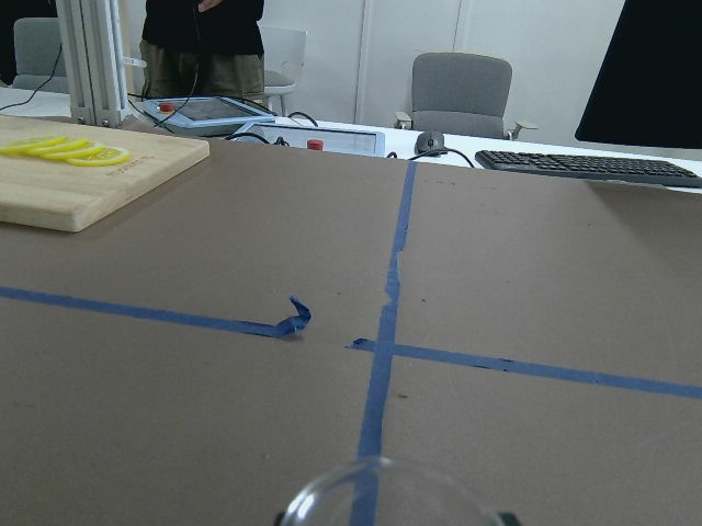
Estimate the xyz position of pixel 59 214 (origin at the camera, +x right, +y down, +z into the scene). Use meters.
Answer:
(-0.215, -0.035, 0.373)

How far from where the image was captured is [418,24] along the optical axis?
229.2cm

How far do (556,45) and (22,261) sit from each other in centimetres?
244.7

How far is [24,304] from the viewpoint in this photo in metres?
0.293

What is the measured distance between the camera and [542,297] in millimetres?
350

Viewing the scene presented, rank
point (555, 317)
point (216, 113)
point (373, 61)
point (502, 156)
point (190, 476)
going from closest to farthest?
1. point (190, 476)
2. point (555, 317)
3. point (502, 156)
4. point (216, 113)
5. point (373, 61)

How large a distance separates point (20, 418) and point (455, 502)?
18.5cm

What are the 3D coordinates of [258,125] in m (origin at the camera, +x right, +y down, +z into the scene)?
(-0.198, -0.287, 1.070)

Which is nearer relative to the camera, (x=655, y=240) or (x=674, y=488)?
(x=674, y=488)

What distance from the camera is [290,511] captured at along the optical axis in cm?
18.7

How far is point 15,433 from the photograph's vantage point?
20.9cm

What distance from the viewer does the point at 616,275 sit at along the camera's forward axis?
0.389m

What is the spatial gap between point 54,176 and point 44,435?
295mm

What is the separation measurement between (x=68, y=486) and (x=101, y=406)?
0.140ft

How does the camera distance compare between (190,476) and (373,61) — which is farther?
(373,61)

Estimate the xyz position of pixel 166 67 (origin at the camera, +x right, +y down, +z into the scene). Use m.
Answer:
(-0.573, -0.598, 1.561)

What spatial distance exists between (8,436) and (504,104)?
7.686 ft

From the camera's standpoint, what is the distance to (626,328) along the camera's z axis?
0.322 m

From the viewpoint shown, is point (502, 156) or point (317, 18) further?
point (317, 18)

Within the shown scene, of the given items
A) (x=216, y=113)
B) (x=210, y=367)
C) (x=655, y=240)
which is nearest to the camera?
(x=210, y=367)

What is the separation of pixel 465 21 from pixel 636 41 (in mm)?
1873

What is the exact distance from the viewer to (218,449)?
21.1 cm

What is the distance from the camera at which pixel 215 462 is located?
204 millimetres
